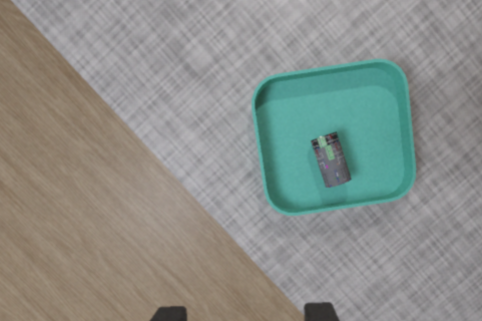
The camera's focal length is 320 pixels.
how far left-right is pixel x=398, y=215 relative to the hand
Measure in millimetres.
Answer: Right 181 millimetres
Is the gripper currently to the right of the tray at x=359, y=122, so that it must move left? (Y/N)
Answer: N
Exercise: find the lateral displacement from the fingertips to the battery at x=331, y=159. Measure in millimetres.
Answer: Right 84 millimetres
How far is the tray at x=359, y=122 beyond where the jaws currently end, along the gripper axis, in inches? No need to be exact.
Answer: Around 11 inches
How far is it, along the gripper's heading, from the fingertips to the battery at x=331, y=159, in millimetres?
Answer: Around 256 millimetres
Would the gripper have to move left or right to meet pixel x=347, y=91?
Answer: Right
